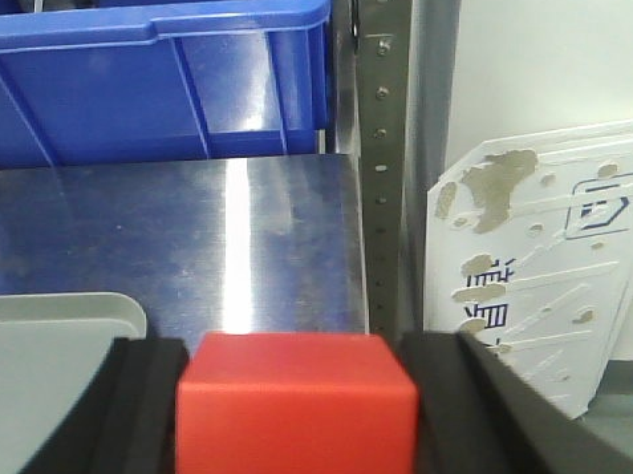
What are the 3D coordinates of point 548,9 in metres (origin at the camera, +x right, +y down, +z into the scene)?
(0.241, -0.237, 0.691)

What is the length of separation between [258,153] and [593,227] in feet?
1.763

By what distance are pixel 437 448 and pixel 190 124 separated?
469mm

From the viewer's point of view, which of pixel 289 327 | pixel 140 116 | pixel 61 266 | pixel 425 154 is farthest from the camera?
pixel 425 154

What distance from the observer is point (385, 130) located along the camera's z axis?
696 millimetres

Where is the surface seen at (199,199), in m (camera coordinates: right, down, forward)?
(-0.091, -0.029, 0.512)

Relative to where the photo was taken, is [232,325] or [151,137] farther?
[151,137]

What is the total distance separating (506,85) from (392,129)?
6.21 inches

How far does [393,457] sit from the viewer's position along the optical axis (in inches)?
3.69

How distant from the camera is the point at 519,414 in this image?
0.088 metres

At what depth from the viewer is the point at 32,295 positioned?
0.460 meters

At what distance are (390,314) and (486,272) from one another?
5.63 inches

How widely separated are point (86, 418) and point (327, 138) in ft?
1.620

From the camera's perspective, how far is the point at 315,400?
0.091 meters

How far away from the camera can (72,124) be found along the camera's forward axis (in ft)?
1.721

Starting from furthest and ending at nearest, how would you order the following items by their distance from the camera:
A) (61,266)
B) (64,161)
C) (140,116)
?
(64,161)
(140,116)
(61,266)

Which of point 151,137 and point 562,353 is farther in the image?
point 562,353

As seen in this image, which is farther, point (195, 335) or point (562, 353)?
point (562, 353)

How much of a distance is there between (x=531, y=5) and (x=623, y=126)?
0.203 m

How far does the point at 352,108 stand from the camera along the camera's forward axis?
1.931 ft

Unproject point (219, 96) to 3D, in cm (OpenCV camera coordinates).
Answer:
(-7.5, -10.9, 50.4)

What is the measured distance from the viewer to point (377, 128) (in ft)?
2.270

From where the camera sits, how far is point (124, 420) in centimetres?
9.0
